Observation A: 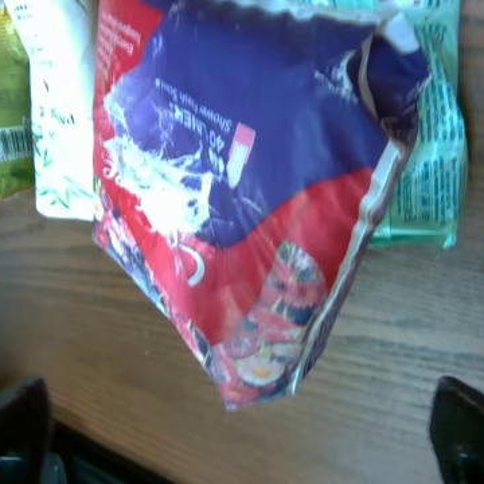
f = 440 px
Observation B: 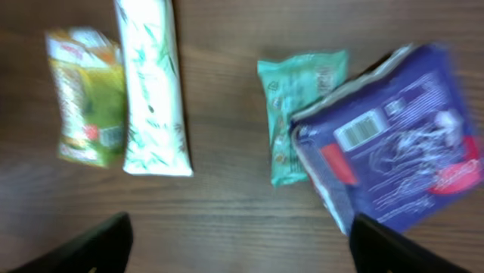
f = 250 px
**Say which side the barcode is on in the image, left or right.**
right

